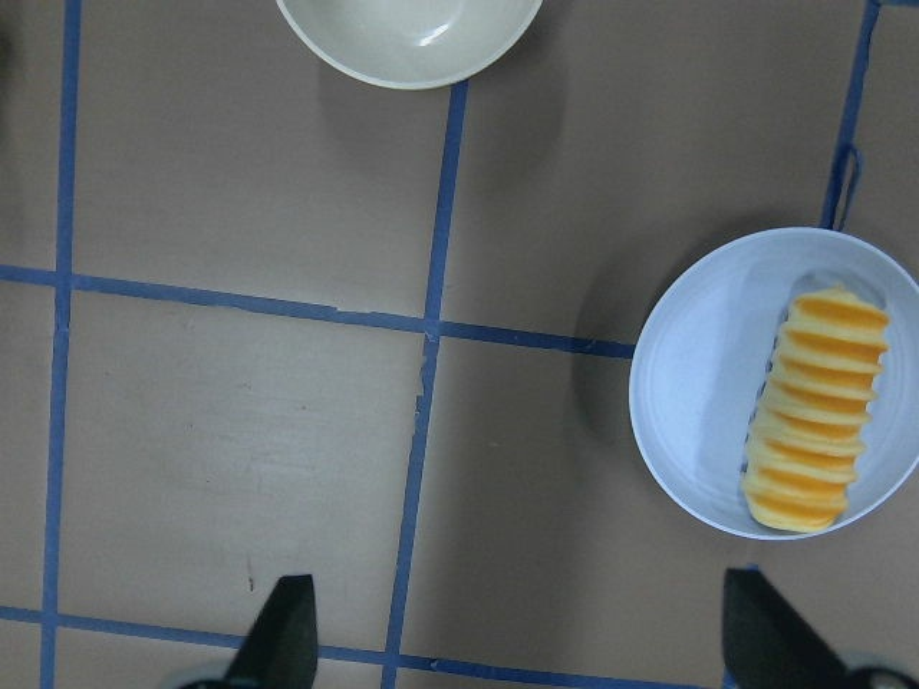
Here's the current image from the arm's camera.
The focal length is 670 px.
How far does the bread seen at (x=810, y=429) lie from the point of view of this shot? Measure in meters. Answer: 0.401 m
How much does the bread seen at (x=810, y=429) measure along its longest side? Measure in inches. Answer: 6.0 in
